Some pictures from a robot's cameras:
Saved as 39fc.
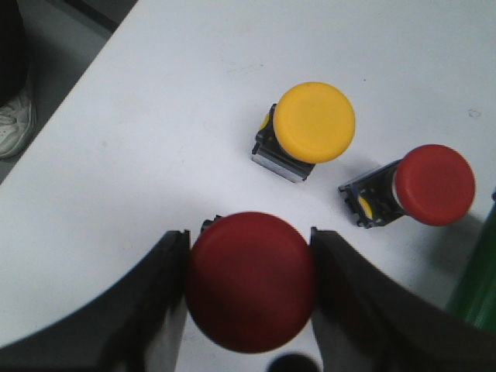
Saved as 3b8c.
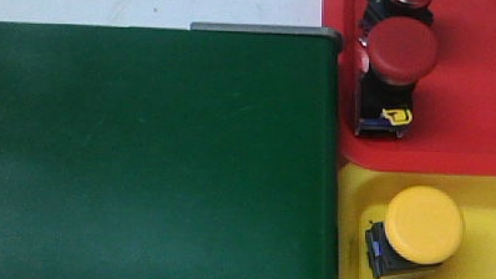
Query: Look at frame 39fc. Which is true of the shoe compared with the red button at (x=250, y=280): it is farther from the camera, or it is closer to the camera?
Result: farther
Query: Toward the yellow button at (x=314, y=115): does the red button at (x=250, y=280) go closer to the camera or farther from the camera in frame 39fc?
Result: farther
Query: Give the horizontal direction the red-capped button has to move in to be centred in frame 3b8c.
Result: left
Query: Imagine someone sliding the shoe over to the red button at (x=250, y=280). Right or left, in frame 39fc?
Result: right
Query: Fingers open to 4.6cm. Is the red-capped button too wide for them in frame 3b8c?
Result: No
